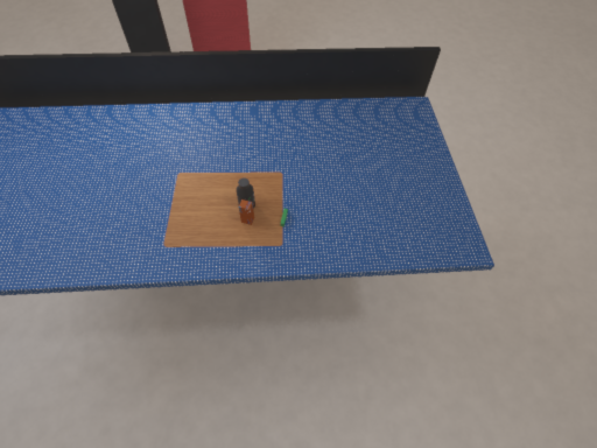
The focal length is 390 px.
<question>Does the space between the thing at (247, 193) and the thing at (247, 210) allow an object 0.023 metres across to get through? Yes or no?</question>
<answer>no</answer>
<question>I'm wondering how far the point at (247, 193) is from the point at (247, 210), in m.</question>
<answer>0.053 metres</answer>
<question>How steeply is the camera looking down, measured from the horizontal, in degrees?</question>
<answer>56 degrees</answer>
